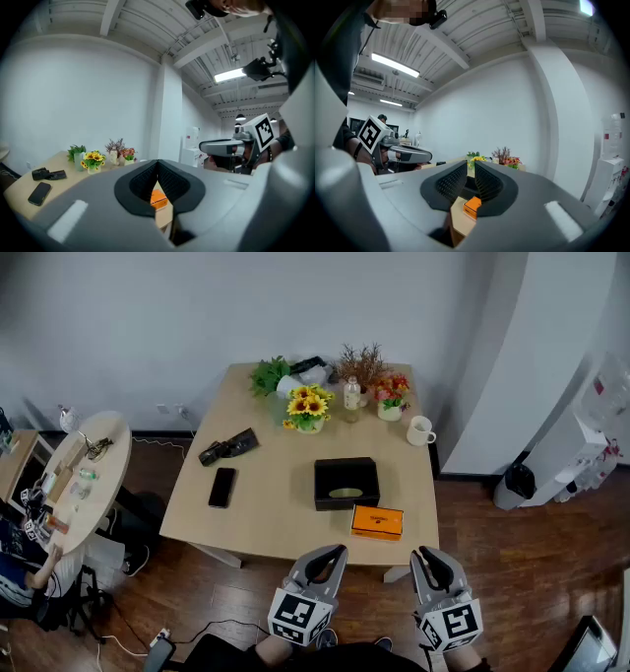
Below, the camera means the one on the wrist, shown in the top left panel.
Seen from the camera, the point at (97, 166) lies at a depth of 43 centimeters.
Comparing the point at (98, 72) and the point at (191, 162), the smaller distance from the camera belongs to the point at (98, 72).
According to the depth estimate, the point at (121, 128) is 102 centimeters from the camera.
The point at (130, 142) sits 109 centimeters from the camera.
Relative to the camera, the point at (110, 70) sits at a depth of 89 centimeters.
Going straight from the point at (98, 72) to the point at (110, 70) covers 18 centimeters.
